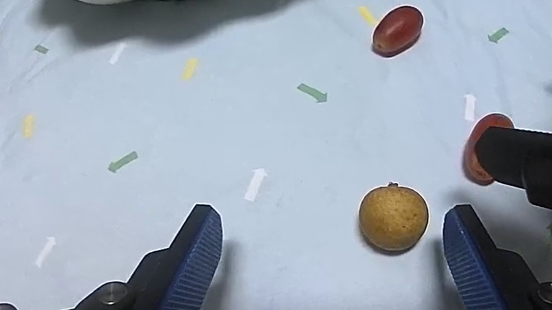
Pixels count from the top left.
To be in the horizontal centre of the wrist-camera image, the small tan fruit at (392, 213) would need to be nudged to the left.
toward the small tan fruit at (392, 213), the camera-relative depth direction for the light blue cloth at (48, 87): closer
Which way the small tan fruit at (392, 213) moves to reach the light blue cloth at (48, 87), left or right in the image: left.
